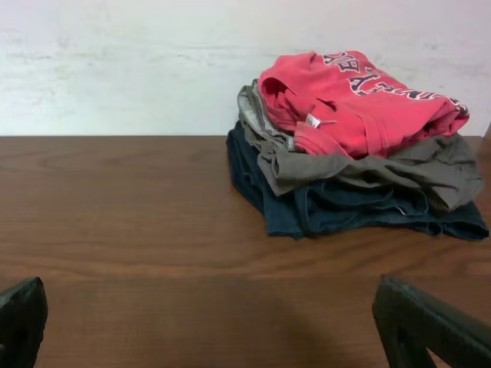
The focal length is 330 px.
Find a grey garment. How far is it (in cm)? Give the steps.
Pixel: (432, 167)
Edges: (259, 154), (479, 175)
Span in pixels = sqrt((479 - 259)**2 + (175 - 154)**2) = 221 px
Real span ~ 25.0 cm
Depth = focal length * real span / span in pixels = 330 * 25.0 / 221 = 37.3 cm
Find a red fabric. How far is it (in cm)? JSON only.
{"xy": [377, 116], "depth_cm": 34.0}
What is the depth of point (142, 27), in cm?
52.4
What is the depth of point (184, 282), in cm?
31.7
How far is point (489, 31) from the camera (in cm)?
53.9
